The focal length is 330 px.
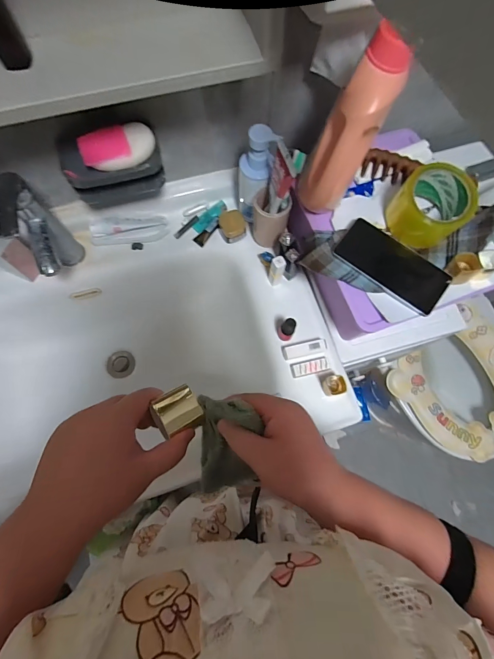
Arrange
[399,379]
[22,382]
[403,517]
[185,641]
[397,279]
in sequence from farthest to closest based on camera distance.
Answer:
[397,279], [399,379], [22,382], [403,517], [185,641]

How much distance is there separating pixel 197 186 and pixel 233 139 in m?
0.103

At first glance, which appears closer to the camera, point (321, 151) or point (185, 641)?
point (185, 641)

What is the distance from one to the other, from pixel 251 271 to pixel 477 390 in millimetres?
900

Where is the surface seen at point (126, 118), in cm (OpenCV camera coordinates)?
(-15.6, -27.4, 43.2)

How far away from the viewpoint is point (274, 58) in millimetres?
468

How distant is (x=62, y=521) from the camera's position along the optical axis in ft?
0.739

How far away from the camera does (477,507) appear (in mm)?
1264

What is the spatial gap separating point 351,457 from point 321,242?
3.690 ft

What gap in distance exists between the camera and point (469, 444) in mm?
887

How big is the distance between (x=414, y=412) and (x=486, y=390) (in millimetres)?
264

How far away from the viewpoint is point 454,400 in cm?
110.4

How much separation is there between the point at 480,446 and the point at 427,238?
69.8 centimetres

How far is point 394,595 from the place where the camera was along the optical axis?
6.68 inches

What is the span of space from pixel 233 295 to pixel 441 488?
4.002ft

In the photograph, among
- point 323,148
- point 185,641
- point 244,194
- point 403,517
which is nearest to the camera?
point 185,641

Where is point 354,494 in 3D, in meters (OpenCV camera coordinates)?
(0.083, 0.127, 0.256)

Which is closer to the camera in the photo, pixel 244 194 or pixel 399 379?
pixel 244 194

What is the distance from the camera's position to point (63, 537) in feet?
0.739

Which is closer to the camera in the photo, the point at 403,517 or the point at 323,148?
the point at 403,517

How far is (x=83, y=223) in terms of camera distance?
60.6 centimetres

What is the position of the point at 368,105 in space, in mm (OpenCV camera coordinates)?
(131, -240, 358)

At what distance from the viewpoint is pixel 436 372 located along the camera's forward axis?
45.12 inches
